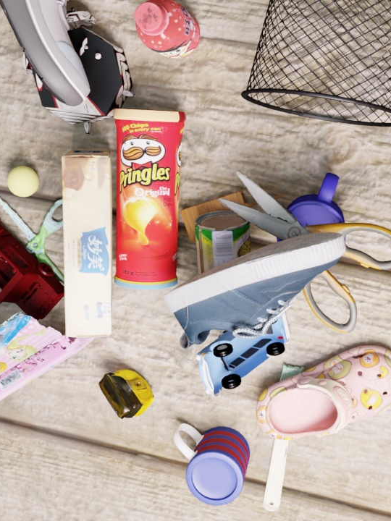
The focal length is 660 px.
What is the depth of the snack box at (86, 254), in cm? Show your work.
Edge pixels: (86, 150), (90, 336)
True span across the view ~ 22.5 cm
Span in pixels = sqrt((90 - 86)**2 + (336 - 150)**2) = 186 px
Distance = focal length * true span / span in pixels = 660 * 22.5 / 186 = 79.8 cm
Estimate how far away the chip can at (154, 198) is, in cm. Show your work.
Edge pixels: (149, 109), (141, 289)
True span across the view ~ 22.2 cm
Span in pixels = sqrt((149 - 141)**2 + (289 - 109)**2) = 180 px
Distance = focal length * true span / span in pixels = 660 * 22.2 / 180 = 81.4 cm
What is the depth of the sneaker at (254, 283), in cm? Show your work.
Edge pixels: (175, 317), (345, 244)
True span across the view ~ 20.3 cm
Span in pixels = sqrt((345 - 175)**2 + (317 - 244)**2) = 185 px
Distance = focal length * true span / span in pixels = 660 * 20.3 / 185 = 72.4 cm
